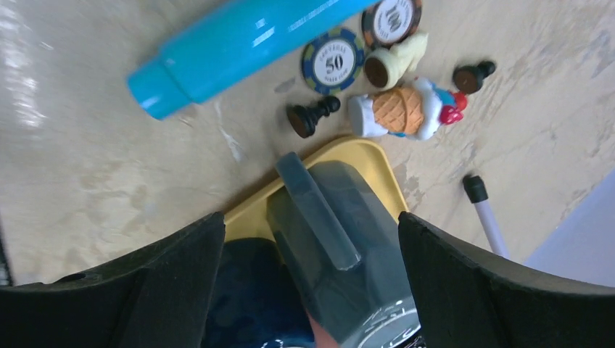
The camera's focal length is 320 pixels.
Query: If you cut the picture in two and binned the half without the ice cream toy at (x=406, y=112), which half, right or left, did you bin?
Result: Left
Query: Suppose someone nudged the ice cream toy at (x=406, y=112) closer to the gripper. In the camera's view, would it shift right or left?
Result: Left
